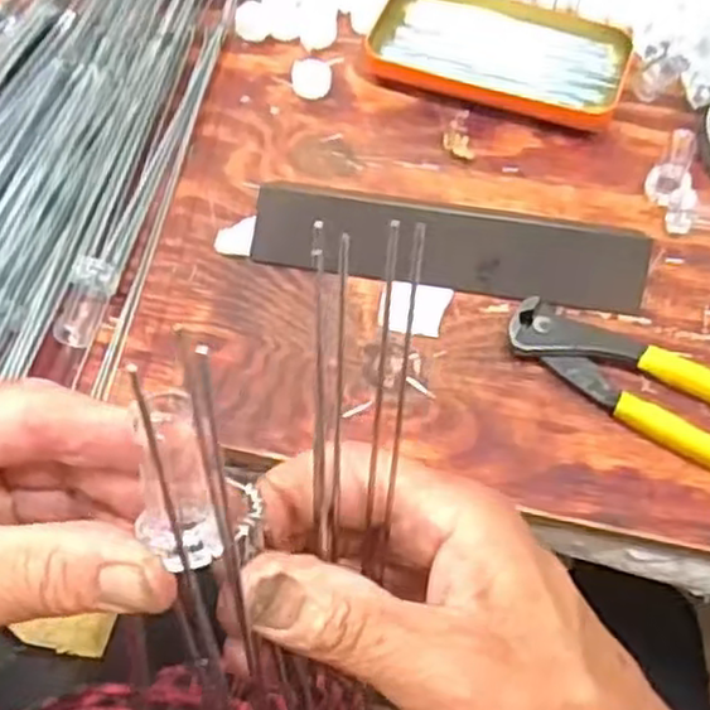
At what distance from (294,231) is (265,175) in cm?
5.1

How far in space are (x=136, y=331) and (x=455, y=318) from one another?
156mm

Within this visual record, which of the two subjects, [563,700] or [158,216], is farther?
[158,216]

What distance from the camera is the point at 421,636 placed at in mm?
223

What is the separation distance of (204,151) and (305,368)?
14.7 centimetres

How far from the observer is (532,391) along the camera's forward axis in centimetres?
42.6

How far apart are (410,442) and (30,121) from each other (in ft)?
0.85

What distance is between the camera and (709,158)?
497mm

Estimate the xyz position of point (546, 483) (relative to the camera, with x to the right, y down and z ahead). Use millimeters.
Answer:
(85, 57, 402)

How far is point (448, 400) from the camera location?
42.3cm

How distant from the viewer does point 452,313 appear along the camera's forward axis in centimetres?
44.7

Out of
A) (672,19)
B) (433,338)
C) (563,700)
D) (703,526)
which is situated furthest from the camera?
(672,19)

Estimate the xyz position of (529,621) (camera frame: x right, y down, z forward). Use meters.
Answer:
(0.045, 0.068, 0.230)

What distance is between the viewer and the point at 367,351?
43.8 cm

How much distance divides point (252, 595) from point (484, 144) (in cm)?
34.6

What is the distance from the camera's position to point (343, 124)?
0.51 m

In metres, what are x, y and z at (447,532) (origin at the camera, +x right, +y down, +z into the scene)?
(0.025, 0.048, 0.241)

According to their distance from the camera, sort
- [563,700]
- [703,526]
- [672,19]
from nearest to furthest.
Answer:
1. [563,700]
2. [703,526]
3. [672,19]

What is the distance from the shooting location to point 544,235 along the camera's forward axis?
1.475 ft

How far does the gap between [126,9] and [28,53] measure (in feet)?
0.20

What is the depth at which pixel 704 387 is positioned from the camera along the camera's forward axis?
41.8 centimetres

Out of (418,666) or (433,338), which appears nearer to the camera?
(418,666)
